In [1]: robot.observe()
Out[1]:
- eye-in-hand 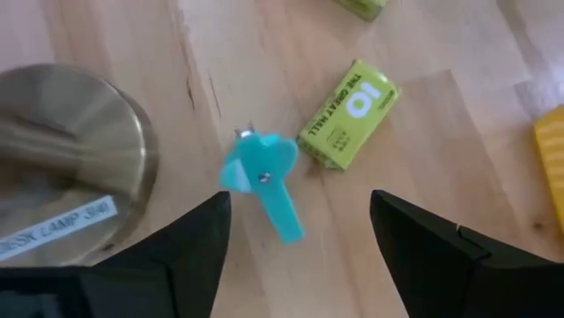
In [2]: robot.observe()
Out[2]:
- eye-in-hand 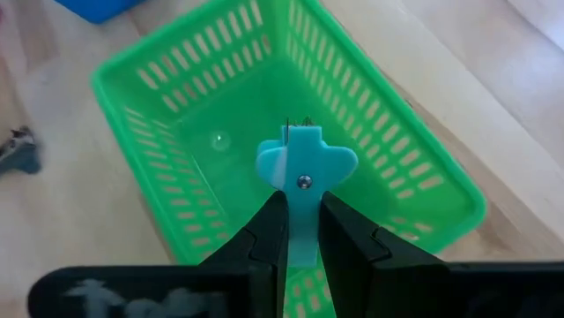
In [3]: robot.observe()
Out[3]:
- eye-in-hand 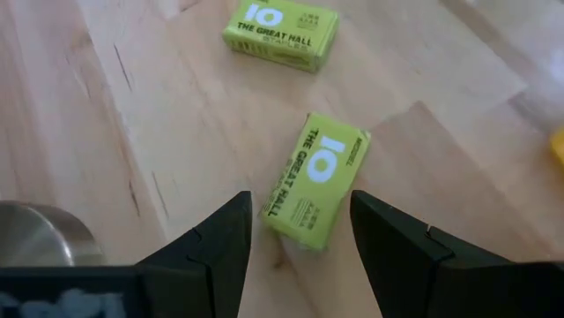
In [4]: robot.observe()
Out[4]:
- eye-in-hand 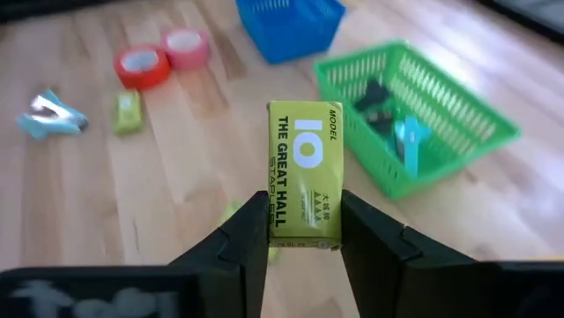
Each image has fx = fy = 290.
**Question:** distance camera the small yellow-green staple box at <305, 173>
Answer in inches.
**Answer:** 3.9

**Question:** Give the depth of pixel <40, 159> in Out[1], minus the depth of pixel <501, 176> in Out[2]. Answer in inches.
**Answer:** -2.2

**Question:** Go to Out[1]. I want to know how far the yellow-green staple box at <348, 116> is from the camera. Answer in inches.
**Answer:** 5.4

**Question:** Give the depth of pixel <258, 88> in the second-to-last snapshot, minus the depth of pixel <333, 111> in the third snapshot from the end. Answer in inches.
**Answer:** -1.0

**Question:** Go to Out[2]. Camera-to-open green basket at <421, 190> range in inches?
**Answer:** 5.4

